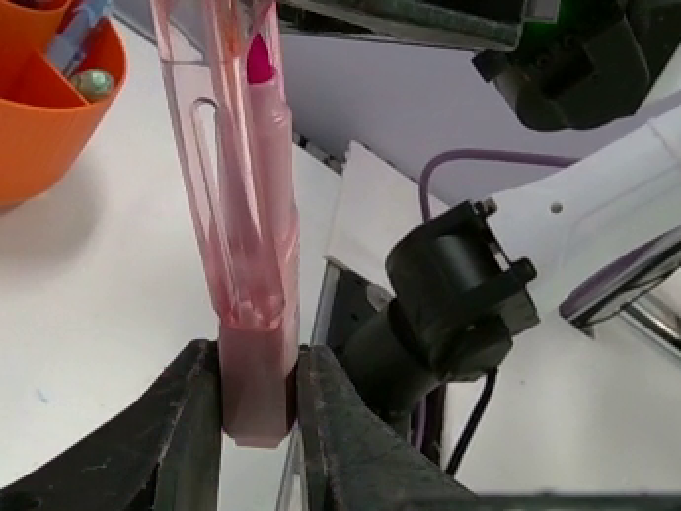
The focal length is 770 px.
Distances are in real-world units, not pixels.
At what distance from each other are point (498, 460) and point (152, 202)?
31.7 cm

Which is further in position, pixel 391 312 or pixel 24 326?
pixel 391 312

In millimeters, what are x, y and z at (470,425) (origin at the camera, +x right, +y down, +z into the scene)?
(84, 111, 507)

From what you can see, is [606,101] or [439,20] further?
[606,101]

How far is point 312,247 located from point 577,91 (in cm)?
36.0

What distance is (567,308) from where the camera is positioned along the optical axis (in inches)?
31.46

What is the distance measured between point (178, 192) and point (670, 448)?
1.787ft

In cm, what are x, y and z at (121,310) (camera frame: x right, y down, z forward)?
(-12.8, 3.2, 44.3)

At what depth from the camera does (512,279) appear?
0.43 m

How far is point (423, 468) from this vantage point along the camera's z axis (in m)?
0.08

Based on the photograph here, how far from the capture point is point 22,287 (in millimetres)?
409

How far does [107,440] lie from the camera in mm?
93

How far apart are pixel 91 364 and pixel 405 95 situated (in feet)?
1.40

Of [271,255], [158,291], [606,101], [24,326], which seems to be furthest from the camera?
[158,291]

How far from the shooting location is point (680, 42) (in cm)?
28.4

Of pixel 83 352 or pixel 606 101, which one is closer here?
pixel 606 101

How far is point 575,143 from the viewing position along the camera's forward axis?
0.73 meters

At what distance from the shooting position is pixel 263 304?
0.409 feet

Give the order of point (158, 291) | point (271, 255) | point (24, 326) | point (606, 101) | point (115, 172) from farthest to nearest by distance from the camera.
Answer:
point (115, 172) → point (158, 291) → point (24, 326) → point (606, 101) → point (271, 255)

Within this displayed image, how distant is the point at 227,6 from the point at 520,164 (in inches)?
27.21

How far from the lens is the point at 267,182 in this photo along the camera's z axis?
114mm

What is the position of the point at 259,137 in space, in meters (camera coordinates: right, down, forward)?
(-0.012, -0.017, 0.110)

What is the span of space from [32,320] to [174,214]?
0.15 meters
